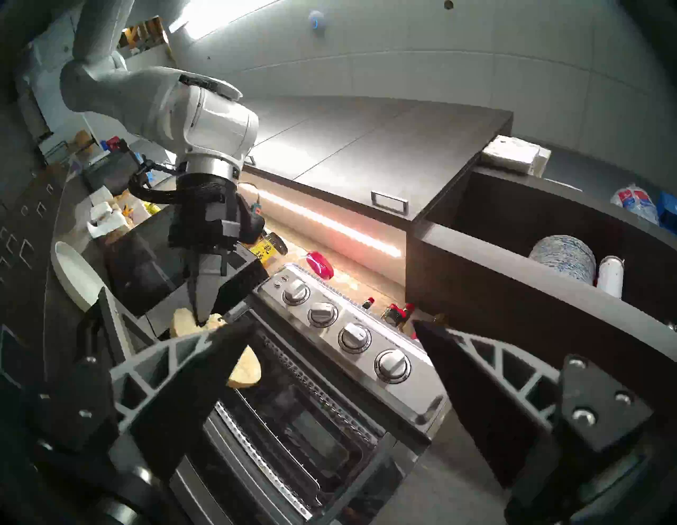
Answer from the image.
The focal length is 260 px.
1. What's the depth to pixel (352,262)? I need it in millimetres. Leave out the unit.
1002
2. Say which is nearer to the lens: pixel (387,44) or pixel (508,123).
pixel (508,123)
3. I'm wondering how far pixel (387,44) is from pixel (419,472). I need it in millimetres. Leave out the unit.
2444
